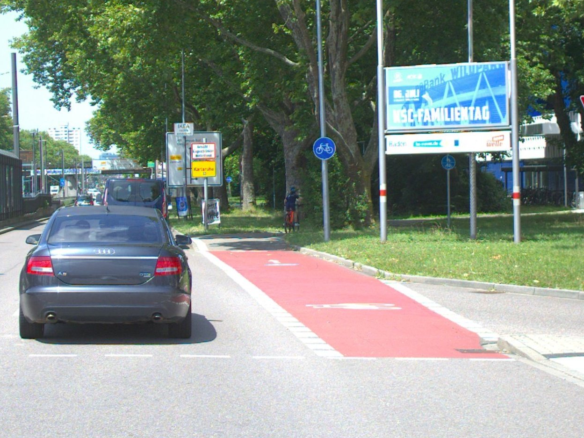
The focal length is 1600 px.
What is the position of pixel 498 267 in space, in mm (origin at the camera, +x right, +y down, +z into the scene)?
(3659, 851, 28585)

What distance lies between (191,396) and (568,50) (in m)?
52.9

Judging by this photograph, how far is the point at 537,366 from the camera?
15.0 m

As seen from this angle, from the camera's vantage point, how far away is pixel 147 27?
4809 centimetres

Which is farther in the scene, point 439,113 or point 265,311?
point 439,113

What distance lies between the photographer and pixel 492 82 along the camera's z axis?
126ft

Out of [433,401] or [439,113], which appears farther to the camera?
[439,113]

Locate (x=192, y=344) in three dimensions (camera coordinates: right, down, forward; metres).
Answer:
(-1.01, 1.28, 16.36)

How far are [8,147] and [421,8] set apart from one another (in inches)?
881

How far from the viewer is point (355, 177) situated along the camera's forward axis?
49.4 meters

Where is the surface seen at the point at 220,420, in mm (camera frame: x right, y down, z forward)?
(-489, 1377, 11000)

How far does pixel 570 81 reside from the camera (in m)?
62.5

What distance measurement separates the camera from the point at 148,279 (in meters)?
15.9

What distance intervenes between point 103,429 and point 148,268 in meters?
5.80

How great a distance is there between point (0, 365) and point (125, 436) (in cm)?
422

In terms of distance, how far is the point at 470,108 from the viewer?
3852 cm

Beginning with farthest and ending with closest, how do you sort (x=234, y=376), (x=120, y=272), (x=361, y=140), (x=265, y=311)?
(x=361, y=140) > (x=265, y=311) > (x=120, y=272) > (x=234, y=376)

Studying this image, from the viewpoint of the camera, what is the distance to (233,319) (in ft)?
64.9

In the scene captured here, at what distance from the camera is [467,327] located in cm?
1904

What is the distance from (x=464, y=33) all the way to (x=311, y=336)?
33630mm

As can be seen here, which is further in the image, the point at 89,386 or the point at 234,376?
the point at 234,376

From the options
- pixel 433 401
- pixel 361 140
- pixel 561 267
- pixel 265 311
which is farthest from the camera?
pixel 361 140

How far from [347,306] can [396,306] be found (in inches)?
27.2
